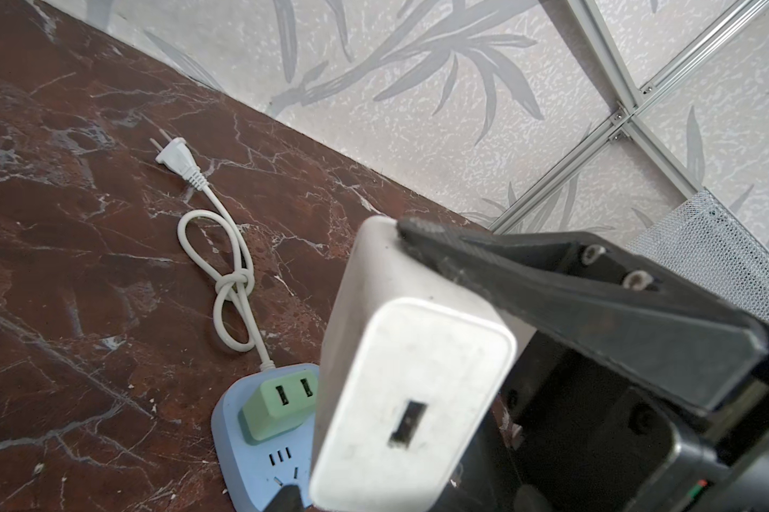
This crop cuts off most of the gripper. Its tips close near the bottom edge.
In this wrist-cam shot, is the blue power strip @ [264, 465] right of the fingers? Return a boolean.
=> False
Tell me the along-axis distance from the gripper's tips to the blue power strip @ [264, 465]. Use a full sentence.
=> The fingertips would come level with the blue power strip @ [264, 465] after a forward move of 11.3 centimeters.
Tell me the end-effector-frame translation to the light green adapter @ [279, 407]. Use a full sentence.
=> The fingertips will meet the light green adapter @ [279, 407] after a gripper-frame move of 8.2 centimeters to the left, 6.8 centimeters down and 11.4 centimeters forward.
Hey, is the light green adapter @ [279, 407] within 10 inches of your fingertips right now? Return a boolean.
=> True
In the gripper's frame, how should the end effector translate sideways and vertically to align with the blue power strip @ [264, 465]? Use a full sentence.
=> The sideways and vertical offset from the gripper's axis to the blue power strip @ [264, 465] is 10.0 centimeters to the left and 11.5 centimeters down.
